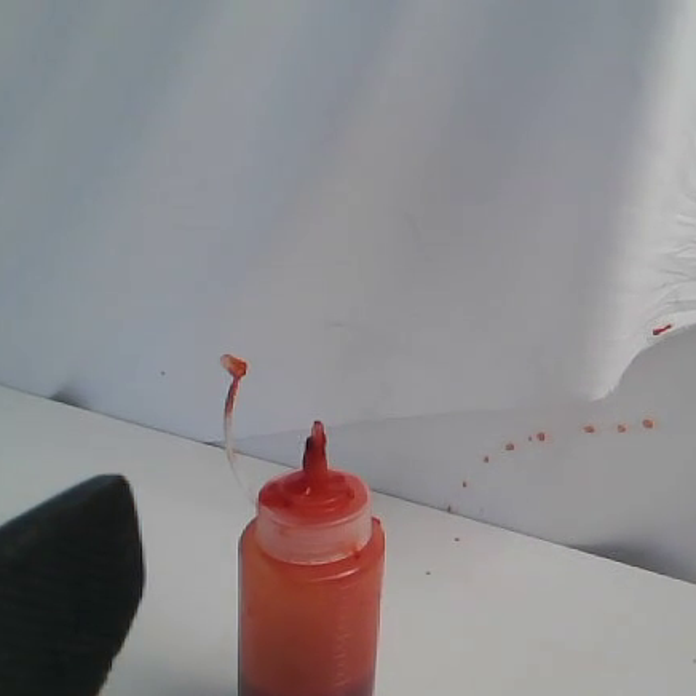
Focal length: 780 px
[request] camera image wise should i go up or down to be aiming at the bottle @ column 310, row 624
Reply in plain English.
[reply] The gripper should go down.
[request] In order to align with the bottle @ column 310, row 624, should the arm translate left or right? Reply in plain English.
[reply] Pretty sure it's left.
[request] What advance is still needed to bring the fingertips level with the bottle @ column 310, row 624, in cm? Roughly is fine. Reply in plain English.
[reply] Around 20 centimetres forward.
